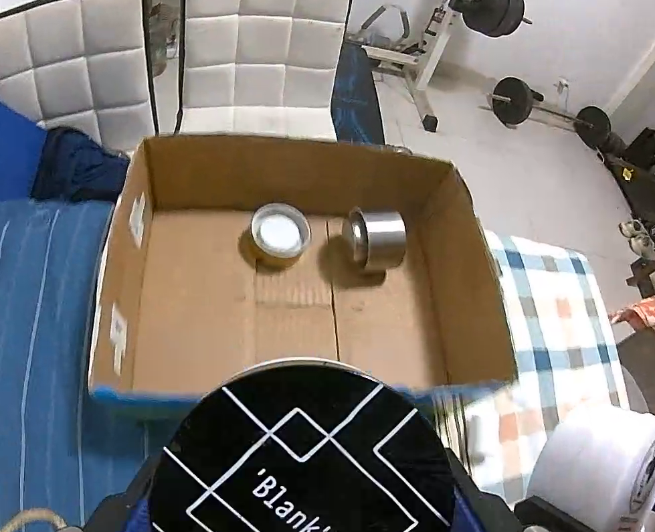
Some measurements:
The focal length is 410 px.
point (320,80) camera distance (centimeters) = 99.1
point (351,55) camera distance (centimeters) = 165.1
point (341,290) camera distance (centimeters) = 42.9
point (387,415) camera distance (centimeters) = 8.6
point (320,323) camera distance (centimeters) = 40.6
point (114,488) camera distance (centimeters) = 28.0
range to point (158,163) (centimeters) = 38.0
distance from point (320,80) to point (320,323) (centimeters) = 79.6
